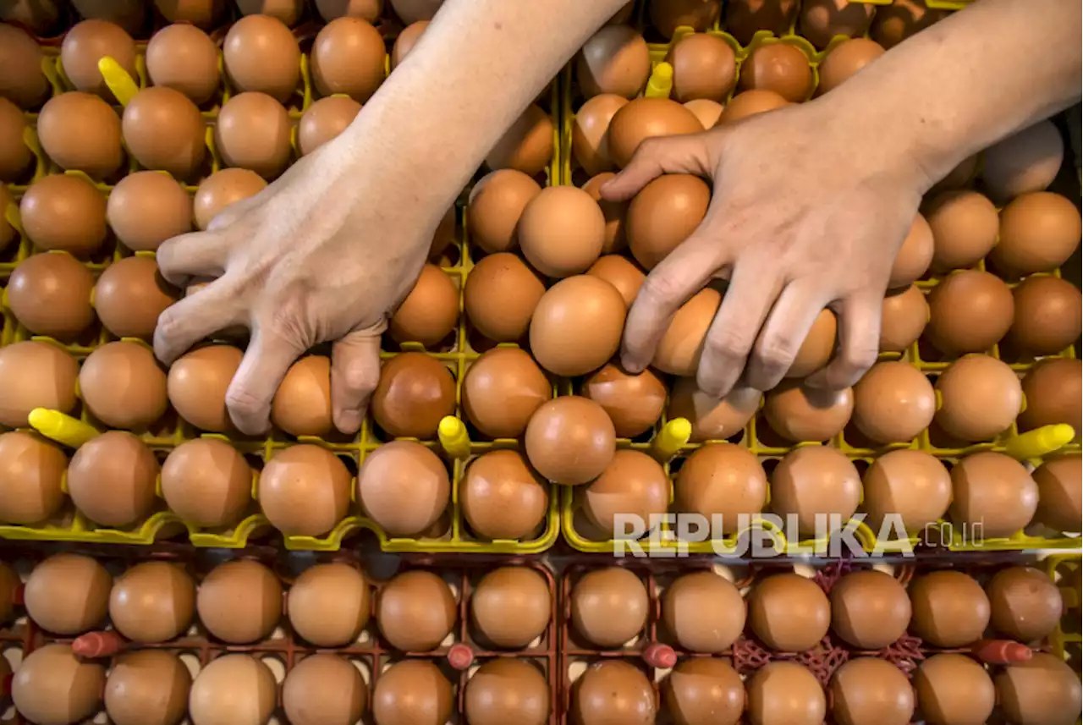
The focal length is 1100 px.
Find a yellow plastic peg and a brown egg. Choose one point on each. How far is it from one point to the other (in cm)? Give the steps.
Yellow plastic peg: pixel (62, 427), depth ≈ 52.9 cm
Brown egg: pixel (577, 326), depth ≈ 52.9 cm
Gap in the image plane ≈ 25.3 cm
Depth gap = 52.9 - 52.9 = 0.0 cm
Total distance = √(gap in the image plane² + depth gap²) = √(25.3² + 0.0²) = 25.3 cm
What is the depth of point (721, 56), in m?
0.598
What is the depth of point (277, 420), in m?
0.551
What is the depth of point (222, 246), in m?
0.531
